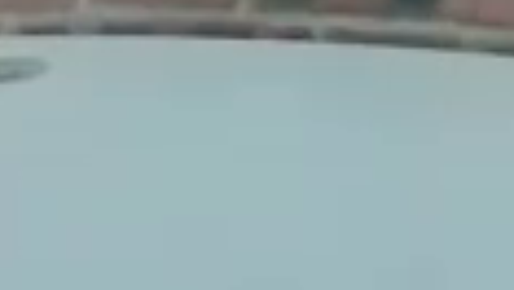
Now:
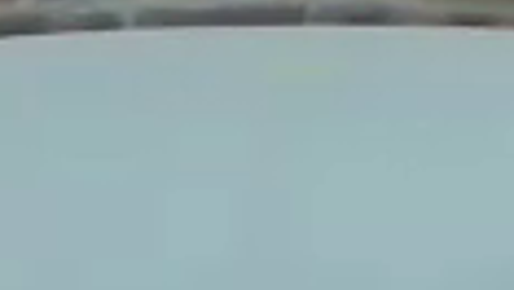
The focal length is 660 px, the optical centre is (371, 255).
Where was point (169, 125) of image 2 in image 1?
[380, 108]
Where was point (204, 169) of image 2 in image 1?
[416, 136]
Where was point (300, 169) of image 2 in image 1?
[485, 143]
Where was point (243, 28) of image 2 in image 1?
[413, 50]
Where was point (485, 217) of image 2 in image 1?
out of view
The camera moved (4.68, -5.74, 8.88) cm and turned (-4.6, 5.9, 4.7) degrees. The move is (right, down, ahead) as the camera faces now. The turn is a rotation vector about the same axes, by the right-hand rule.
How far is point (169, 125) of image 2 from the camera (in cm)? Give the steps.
Match in image 1: (380, 108)
Lens distortion: too large to triangulate
Depth by eye ~ 28.1 cm
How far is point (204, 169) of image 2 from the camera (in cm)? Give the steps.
Match in image 1: (416, 136)
Lens distortion: small
With the camera's turn undone = (416, 136) rotated by (4.6, -5.9, -4.7) degrees = (336, 80)
Disparity in x = 336 - 204 = 132 px
Pixels from centre = 336 - 371 = -35 px
Depth = (focal length * move right - pixels from centre * move ahead) / disparity = (660 * 4.68 - (-35) * 8.88) / 132 = (3088.8 - (-310.8)) / 132 = 3399.6 / 132 = 25.8 cm
